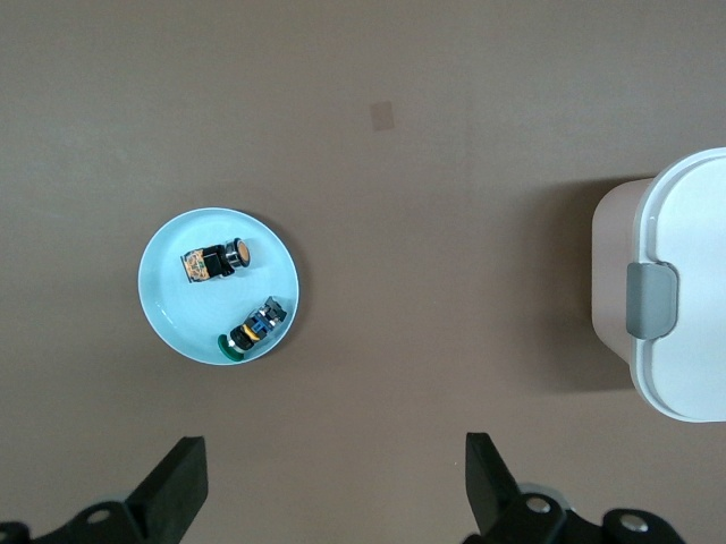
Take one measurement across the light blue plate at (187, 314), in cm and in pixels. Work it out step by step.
Actual size ~ 18.8 cm
Opposite edges: (138, 286), (298, 286)
Apparent size = 298 - 138 = 160 px
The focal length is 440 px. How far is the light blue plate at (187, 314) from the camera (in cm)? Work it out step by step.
Depth = focal length * actual size / apparent size = 440 * 18.8 / 160 = 51.7 cm
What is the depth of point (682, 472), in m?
0.558
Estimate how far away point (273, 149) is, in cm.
49.5
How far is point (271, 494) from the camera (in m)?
0.571
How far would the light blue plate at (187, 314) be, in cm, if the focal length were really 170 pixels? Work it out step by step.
Depth = focal length * actual size / apparent size = 170 * 18.8 / 160 = 20.0 cm
